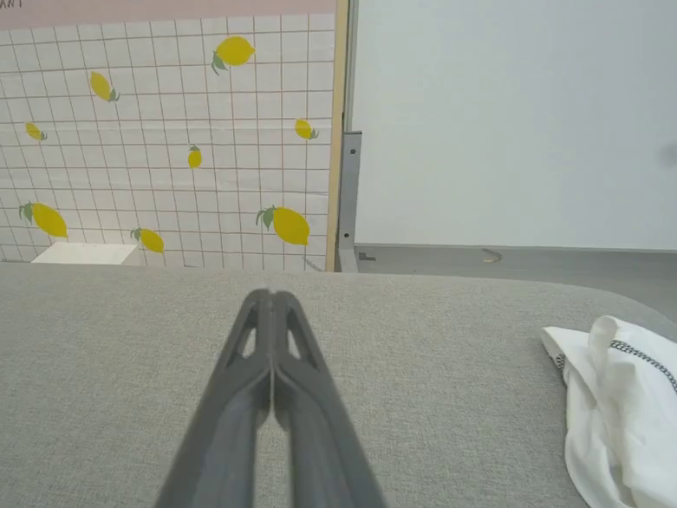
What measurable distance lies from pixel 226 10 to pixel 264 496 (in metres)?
0.809

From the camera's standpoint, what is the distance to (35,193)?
0.906 meters

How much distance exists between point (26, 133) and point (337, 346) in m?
0.918

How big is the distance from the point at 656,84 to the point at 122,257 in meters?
1.235

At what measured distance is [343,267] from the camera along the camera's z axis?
1.059 meters

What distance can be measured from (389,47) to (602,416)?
88.6 centimetres

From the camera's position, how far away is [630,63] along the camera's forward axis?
1.011m

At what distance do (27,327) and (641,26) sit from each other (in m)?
1.219

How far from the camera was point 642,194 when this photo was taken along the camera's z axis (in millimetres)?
1150

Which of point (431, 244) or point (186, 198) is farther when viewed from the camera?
point (431, 244)

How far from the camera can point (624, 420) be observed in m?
0.253

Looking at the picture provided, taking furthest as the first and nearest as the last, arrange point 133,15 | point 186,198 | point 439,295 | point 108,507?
point 186,198
point 133,15
point 439,295
point 108,507

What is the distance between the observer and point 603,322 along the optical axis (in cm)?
31.9

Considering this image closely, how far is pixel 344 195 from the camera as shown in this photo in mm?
1095

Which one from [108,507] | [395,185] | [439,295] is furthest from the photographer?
[395,185]

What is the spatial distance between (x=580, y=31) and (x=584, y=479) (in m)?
0.999

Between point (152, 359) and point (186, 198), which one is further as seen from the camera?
point (186, 198)

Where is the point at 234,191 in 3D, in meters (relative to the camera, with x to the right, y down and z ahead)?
(-0.226, -0.138, 0.917)

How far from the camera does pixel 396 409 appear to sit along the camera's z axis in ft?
0.933

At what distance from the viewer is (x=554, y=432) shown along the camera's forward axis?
284mm

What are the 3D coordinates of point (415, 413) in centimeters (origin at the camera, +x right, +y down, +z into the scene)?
(4.8, 10.2, 28.2)

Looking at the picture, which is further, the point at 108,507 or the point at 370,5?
the point at 370,5

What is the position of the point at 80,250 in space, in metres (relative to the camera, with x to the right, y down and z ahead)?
(-0.613, -0.008, 0.929)
